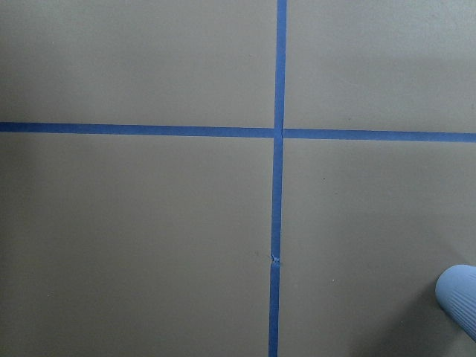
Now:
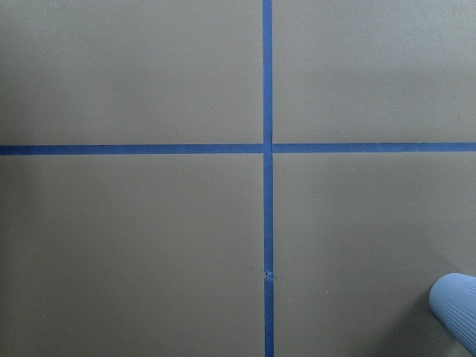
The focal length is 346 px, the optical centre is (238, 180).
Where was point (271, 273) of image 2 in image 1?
[278, 259]
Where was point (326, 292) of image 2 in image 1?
[333, 280]
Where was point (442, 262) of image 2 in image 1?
[449, 254]
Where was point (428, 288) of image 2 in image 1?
[435, 279]
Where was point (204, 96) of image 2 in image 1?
[215, 78]
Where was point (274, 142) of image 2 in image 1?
[285, 127]
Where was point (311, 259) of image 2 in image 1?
[318, 247]
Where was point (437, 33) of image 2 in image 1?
[453, 21]
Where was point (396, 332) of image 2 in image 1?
[401, 322]
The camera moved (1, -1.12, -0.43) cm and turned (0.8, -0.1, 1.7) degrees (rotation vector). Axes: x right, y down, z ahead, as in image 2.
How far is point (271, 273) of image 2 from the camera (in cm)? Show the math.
Match in image 1: (278, 259)
Lens distortion: small
Without the rotation = (278, 259) rotated by (-0.8, 0.1, -1.7) degrees = (281, 263)
Shift in x = 281 - 271 = 10 px
Pixels from centre = 281 - 238 = 43 px
Depth = (focal length · move right - pixels from centre · move ahead) / shift = (346 · 1 - 43 · (-0.43)) / 10 = (346 - (-18.49)) / 10 = 364.49 / 10 = 36.4 cm
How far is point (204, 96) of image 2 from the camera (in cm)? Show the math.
Match in image 1: (215, 78)
Lens distortion: small
Without the rotation = (215, 78) rotated by (-0.8, 0.1, -1.7) degrees = (213, 84)
Shift in y = 84 - 96 = -12 px
Pixels from centre = 84 - 180 = -96 px
Depth = (focal length · move down - pixels from centre · move ahead) / shift = (346 · (-1.12) - (-96) · (-0.43)) / (-12) = (-387.52 - 41.28) / (-12) = -428.8 / (-12) = 35.7 cm
